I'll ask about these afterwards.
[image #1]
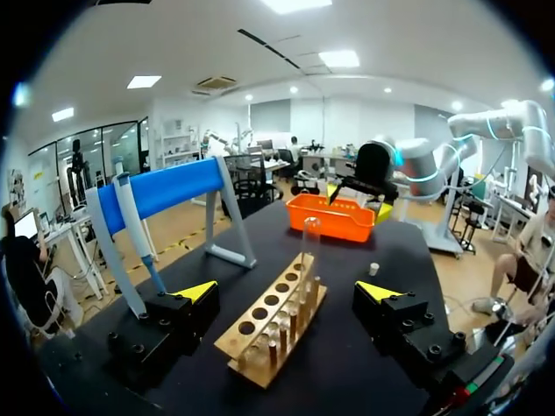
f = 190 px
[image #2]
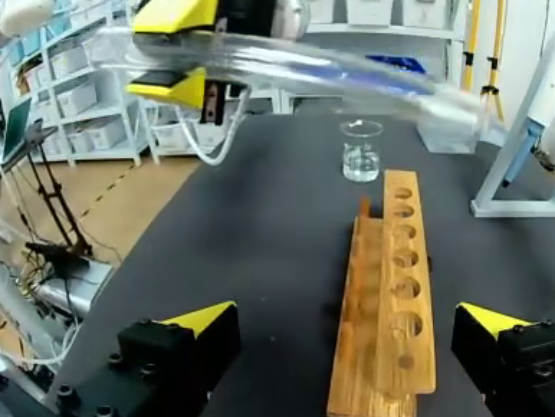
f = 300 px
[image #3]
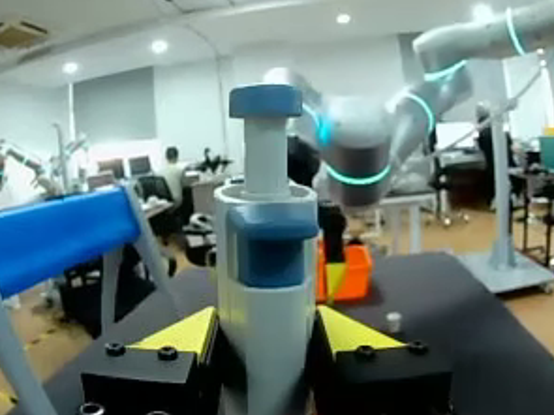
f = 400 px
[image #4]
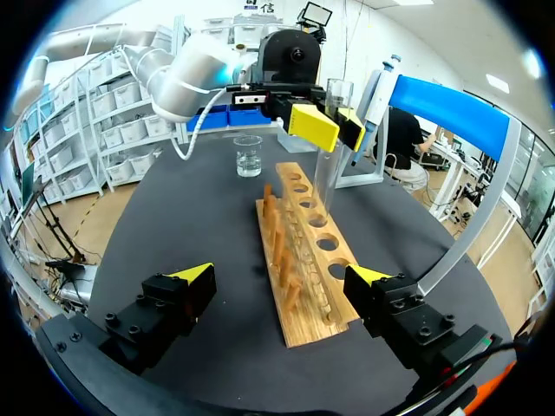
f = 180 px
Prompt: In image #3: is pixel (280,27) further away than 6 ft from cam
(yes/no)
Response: yes

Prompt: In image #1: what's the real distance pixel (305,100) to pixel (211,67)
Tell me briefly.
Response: About 10.1 ft, straight-line.

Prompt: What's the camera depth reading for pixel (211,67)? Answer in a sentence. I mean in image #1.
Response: The depth is 8.4 ft.

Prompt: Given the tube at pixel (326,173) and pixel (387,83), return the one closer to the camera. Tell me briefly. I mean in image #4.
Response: The tube at pixel (326,173).

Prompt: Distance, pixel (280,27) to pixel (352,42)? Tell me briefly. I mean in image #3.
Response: Just about 4.1 ft.

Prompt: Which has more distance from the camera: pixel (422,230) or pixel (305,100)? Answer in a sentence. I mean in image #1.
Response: Pixel (305,100) is farther.

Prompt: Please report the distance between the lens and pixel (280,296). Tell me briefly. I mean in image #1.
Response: Estimated at 0.8 ft.

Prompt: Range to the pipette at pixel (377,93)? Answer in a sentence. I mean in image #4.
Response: The depth is 0.8 ft.

